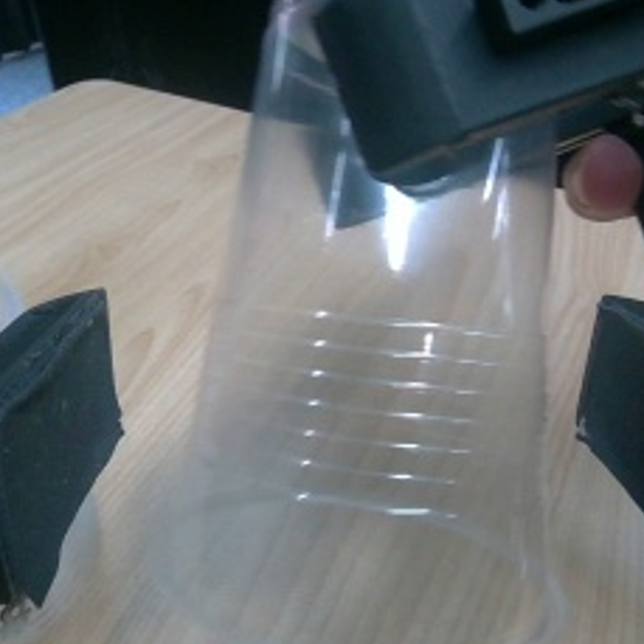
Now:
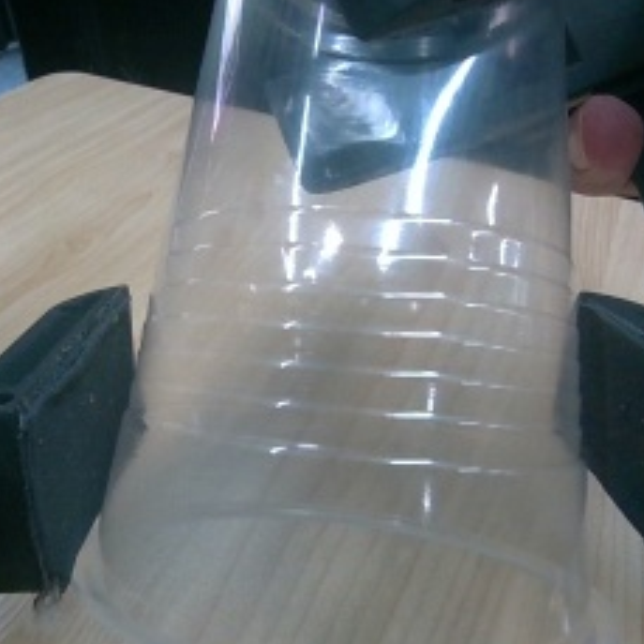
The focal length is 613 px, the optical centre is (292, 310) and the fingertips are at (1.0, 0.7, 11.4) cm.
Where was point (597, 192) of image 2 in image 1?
[605, 219]
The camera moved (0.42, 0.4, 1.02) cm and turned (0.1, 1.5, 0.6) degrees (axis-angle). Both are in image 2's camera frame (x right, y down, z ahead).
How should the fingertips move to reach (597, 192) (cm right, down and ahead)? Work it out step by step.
Match in image 1: (605, 219)
Lens distortion: small
With the camera's turn undone = (605, 219) rotated by (-0.1, -1.5, -0.6) degrees = (584, 218)
Shift in y = 218 - 192 = 26 px
Pixels from centre = 218 - 310 = -92 px
Depth = (focal length * move down - pixels from centre * move ahead) / shift = (613 * 0.4 - (-92) * 1.02) / 26 = (245.2 - (-93.84)) / 26 = 339.04 / 26 = 13.0 cm
Right of the camera = (x - centre x) * depth / focal length = (597 - 292) * 13.0 / 613 = 6.5 cm
Down from the camera = (y - centre y) * depth / focal length = (192 - 310) * 13.0 / 613 = -2.5 cm
Offset = (right, down, depth) - fingertips = (6.5, -2.5, 13.0) - (1.0, 0.7, 11.4) = (5.5, -3.2, 1.6) cm
Is that point where the fingertips would close? no
